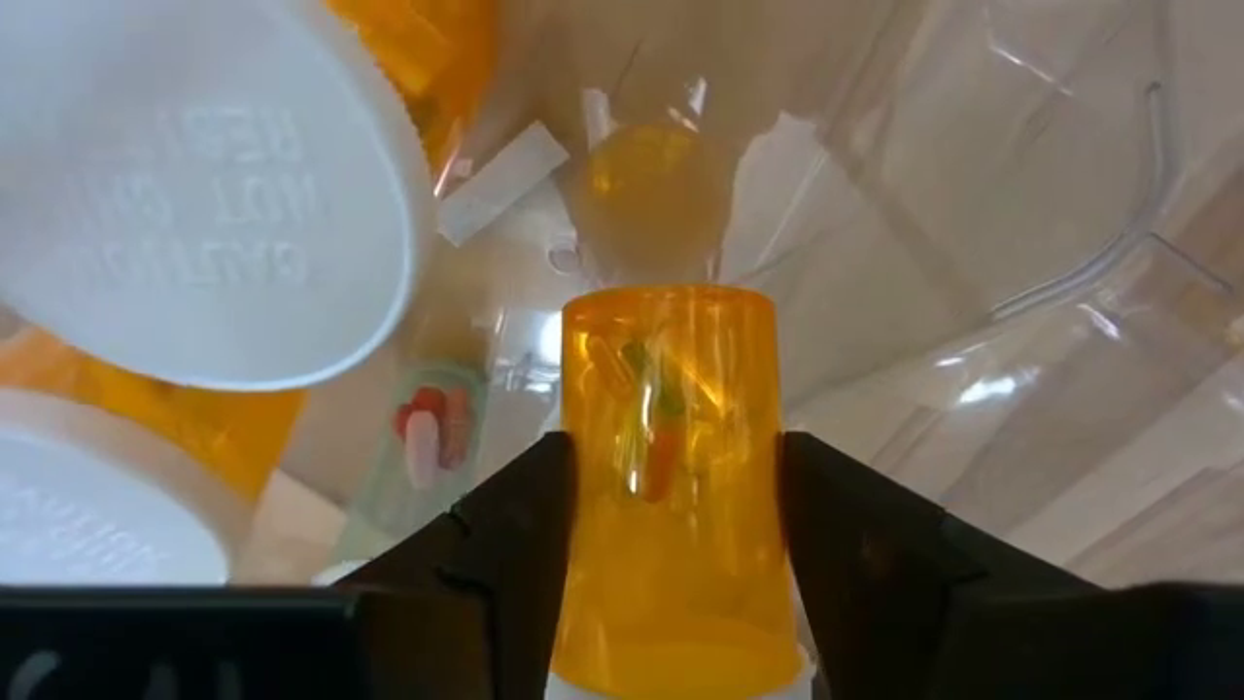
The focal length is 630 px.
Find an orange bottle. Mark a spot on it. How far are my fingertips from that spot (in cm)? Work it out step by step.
Where the fingertips would meet: pixel (684, 465), depth ~ 11.0 cm
Orange bottle: pixel (671, 489), depth ~ 9.4 cm
Ahead = object depth - fingertip depth = 9.4 - 11.0 = -1.6 cm
Right of the fingertips ~ -0.3 cm
Down from the fingertips ~ 0.1 cm
Total distance = sqrt(ahead**2 + right**2 + down**2) = sqrt((-1.6)**2 + (-0.3)**2 + 0.1**2) = 1.6 cm
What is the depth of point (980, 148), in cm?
12.3
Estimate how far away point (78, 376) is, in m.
0.07
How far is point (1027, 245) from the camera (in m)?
0.14
